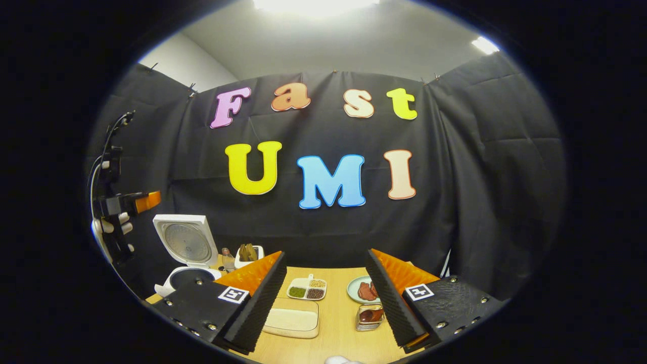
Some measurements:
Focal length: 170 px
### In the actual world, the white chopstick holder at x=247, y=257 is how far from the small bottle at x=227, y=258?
9.0 cm.

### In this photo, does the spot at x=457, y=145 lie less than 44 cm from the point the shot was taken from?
No.

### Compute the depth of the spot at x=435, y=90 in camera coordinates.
81.2 cm.

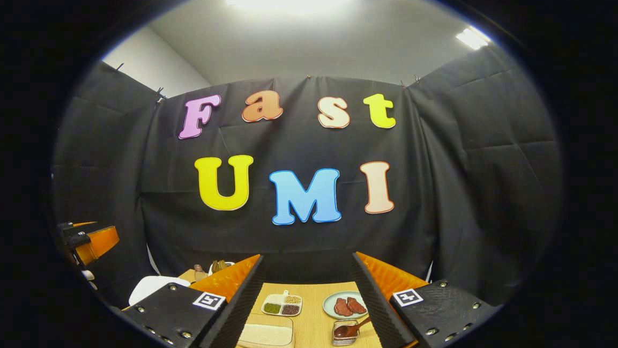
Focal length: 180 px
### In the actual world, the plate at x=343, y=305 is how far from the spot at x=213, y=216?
80.4 cm.

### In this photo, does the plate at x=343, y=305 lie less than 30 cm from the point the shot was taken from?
No.

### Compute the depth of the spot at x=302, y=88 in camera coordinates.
95.4 cm.

